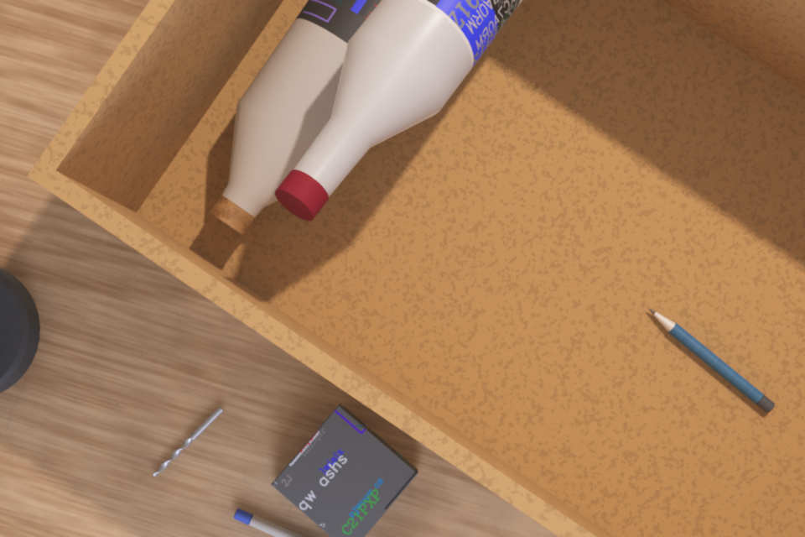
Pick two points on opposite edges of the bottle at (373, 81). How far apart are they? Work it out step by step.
Real size ≈ 6.5 cm
Opposite edges: (344, 59), (424, 119)
Size in the image = √((424 - 344)² + (119 - 59)²) = 100 px
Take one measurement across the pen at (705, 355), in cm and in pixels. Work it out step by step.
Real size ≈ 12.0 cm
Opposite edges: (649, 309), (771, 409)
Size in the image = √((771 - 649)² + (409 - 309)²) = 158 px
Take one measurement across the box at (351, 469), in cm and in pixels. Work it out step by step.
Real size ≈ 8.0 cm
Opposite edges: (310, 518), (380, 437)
Size in the image = √((380 - 310)² + (518 - 437)²) = 107 px
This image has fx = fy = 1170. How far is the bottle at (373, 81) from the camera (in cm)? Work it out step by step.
Distance = focal length × real size / size in the image = 1170 × 6.5 / 100 = 76.0 cm
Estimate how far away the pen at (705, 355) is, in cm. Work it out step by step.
Distance = focal length × real size / size in the image = 1170 × 12.0 / 158 = 88.9 cm
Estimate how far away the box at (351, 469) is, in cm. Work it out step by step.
Distance = focal length × real size / size in the image = 1170 × 8.0 / 107 = 87.5 cm
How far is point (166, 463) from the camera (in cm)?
90.7
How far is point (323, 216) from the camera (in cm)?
92.2
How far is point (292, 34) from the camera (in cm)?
85.9
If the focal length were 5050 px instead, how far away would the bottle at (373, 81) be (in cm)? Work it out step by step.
Distance = focal length × real size / size in the image = 5050 × 6.5 / 100 = 328.2 cm
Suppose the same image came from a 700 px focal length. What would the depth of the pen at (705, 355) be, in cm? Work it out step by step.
Distance = focal length × real size / size in the image = 700 × 12.0 / 158 = 53.2 cm
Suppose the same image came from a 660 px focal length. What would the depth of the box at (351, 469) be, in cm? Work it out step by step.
Distance = focal length × real size / size in the image = 660 × 8.0 / 107 = 49.3 cm
